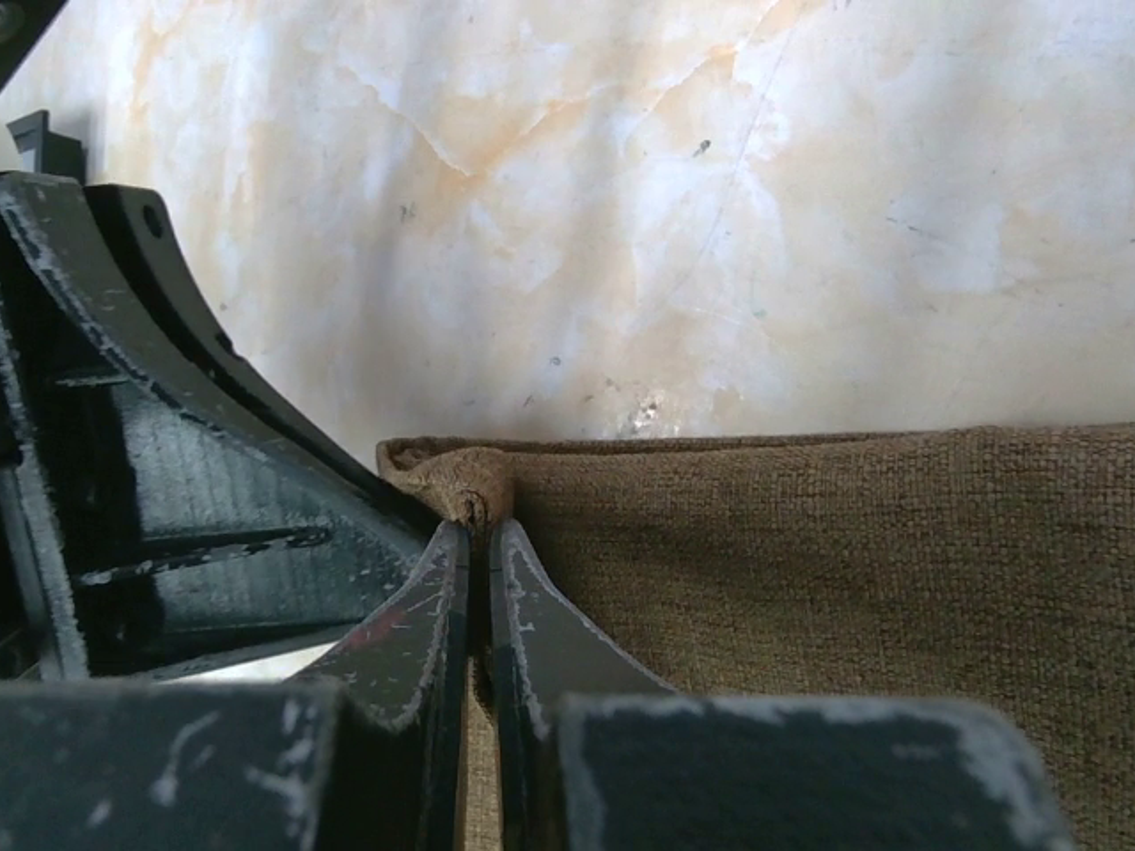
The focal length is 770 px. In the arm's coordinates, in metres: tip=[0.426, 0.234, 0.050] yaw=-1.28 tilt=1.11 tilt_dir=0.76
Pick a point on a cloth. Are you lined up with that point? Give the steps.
Cloth: pixel (1009, 568)
Going straight down, the gripper lands at: (485, 536)
Error right in the picture ≈ 0.084 m
Error up in the picture ≈ 0.000 m
Picture right, in the arm's axes = (cos(yaw), sin(yaw)) = (cos(-1.28), sin(-1.28)) = (0.287, -0.958)
Picture up, in the arm's axes = (-sin(yaw), cos(yaw)) = (0.958, 0.287)
Move = error right × picture right + error up × picture up = 0.084 × (0.287, -0.958) + 0.000 × (0.958, 0.287) = (0.024, -0.080) m
Target = tip + move = (0.426, 0.234) + (0.024, -0.080) = (0.450, 0.154) m
Length of the move = √(0.024² + (-0.080)²) = 0.084 m
Lined up (within 0.02 m)? 0.084 ≥ 0.02, so no
